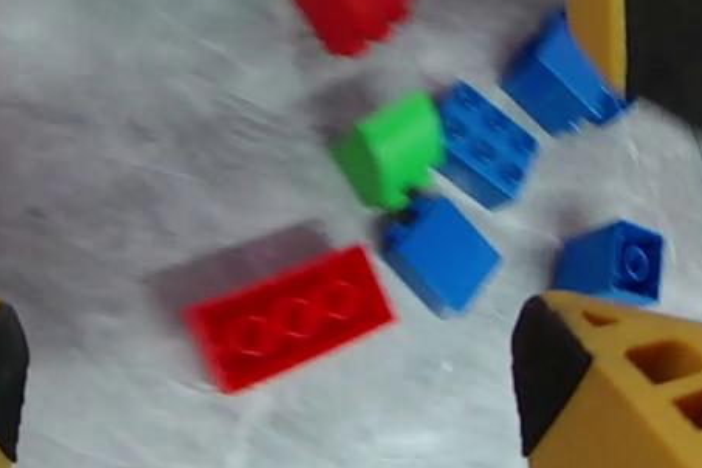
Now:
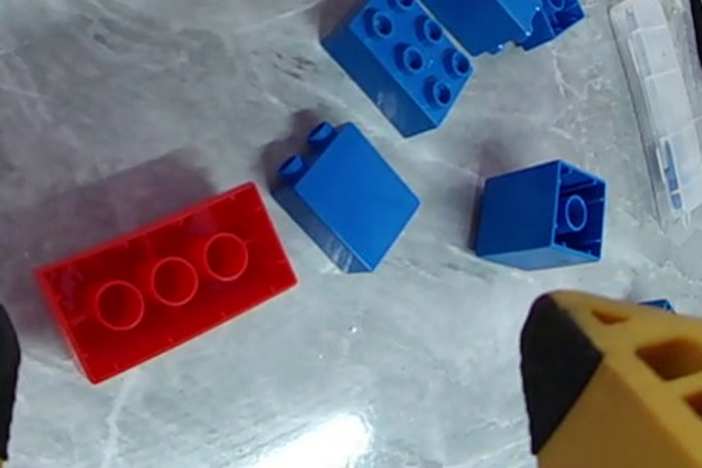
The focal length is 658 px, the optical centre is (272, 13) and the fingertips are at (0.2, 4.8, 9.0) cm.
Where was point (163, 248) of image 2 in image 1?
[290, 293]
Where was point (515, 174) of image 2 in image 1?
[589, 235]
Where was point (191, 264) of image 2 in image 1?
[312, 305]
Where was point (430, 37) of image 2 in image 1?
[499, 128]
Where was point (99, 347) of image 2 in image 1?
[238, 368]
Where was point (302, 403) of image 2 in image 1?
[400, 427]
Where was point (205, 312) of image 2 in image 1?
[323, 342]
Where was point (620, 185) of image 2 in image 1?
[692, 241]
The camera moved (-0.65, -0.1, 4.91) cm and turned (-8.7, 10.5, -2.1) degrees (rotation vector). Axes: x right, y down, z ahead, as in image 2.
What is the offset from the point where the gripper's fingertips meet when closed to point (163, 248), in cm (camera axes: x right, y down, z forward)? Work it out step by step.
Same point in image 1: (290, 293)
Lens distortion: too large to triangulate
Estimated depth ≈ 16.1 cm
Right of the camera ≈ -2.8 cm
Down from the camera ≈ 6.1 cm
Offset = (right, down, depth) - fingertips = (-2.8, 6.1, 16.1) - (0.2, 4.8, 9.0) = (-3.0, 1.3, 7.1) cm
Between the fingers? no
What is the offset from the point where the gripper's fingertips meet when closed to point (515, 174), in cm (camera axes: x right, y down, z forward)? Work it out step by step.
Same point in image 1: (589, 235)
Lens distortion: too large to triangulate
Estimated depth ≈ 22.4 cm
Right of the camera ≈ 9.0 cm
Down from the camera ≈ 5.9 cm
Offset = (right, down, depth) - fingertips = (9.0, 5.9, 22.4) - (0.2, 4.8, 9.0) = (8.8, 1.1, 13.4) cm
Between the fingers? no
